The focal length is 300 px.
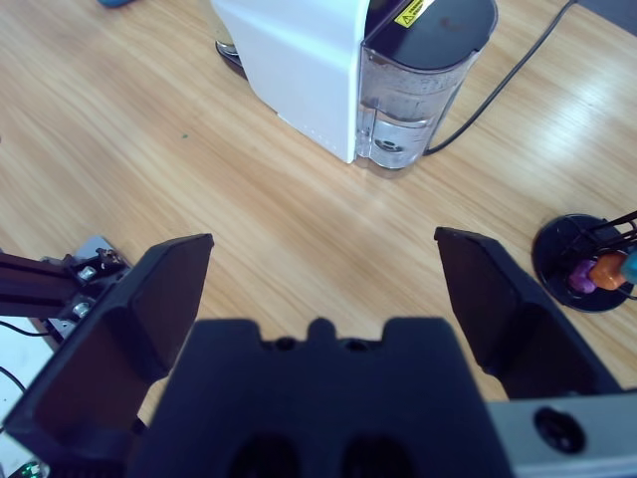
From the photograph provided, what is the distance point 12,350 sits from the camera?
348 mm

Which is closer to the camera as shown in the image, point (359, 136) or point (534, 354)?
point (534, 354)

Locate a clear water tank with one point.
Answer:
[414, 95]

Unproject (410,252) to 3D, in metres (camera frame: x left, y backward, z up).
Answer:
(-0.099, -0.345, -0.001)

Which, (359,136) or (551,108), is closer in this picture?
(359,136)

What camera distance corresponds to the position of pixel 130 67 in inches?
17.32

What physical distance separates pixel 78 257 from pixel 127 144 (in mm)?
164

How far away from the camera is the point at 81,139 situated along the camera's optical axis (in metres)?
0.41

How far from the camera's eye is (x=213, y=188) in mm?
382

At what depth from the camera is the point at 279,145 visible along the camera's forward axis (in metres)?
0.39

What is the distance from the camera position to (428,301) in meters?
0.33

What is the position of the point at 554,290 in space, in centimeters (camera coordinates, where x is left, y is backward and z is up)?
(-24.7, -31.7, -4.2)

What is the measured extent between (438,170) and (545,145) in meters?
0.14

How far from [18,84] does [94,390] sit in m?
0.66

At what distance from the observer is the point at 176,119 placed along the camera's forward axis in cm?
41.1

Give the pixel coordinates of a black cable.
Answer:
(505, 83)

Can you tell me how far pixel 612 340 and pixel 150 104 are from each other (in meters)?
0.65

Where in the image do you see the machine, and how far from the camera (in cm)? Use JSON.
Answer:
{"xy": [300, 59], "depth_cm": 26.8}

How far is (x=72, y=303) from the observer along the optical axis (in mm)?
309

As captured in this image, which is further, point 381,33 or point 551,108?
point 551,108
